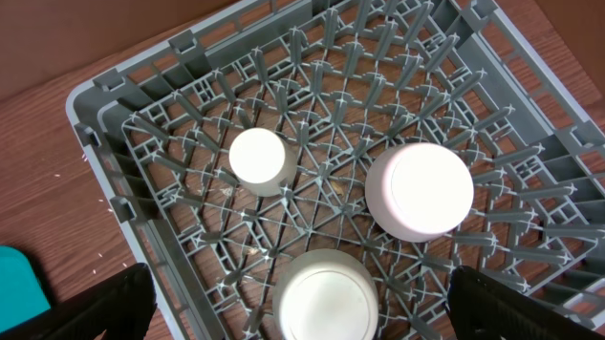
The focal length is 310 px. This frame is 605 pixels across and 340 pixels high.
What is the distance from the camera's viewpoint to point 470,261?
0.40 m

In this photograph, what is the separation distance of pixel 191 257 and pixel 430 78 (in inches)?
16.19

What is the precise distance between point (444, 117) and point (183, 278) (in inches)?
15.31

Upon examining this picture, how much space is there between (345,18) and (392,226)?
12.36 inches

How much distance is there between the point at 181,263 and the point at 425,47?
0.44 metres

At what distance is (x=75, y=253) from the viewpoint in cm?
40.9

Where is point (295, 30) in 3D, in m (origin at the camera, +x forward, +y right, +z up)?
(0.388, -0.008, 0.177)

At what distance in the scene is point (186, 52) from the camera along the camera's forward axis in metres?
0.38

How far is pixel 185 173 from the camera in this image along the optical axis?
422 millimetres

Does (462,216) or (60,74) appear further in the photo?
(60,74)

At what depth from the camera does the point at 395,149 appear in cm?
35.2

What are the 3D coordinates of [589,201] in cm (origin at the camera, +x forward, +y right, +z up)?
(38.4, 35.6, -3.8)

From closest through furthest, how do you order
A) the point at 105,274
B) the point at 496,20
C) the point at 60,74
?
the point at 496,20, the point at 105,274, the point at 60,74

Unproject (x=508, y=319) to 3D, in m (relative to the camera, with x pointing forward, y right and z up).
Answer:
(0.069, 0.046, -0.033)

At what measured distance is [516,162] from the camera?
41.4cm

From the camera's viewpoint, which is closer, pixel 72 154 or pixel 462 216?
pixel 462 216

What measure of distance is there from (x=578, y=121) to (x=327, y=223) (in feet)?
1.01

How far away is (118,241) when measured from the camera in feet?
1.35

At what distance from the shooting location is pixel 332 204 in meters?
0.41

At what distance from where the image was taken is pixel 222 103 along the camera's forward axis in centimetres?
43.9

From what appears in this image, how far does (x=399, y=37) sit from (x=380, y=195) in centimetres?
24.3

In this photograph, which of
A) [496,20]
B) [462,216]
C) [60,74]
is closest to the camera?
[462,216]

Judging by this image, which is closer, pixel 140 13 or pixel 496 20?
pixel 496 20
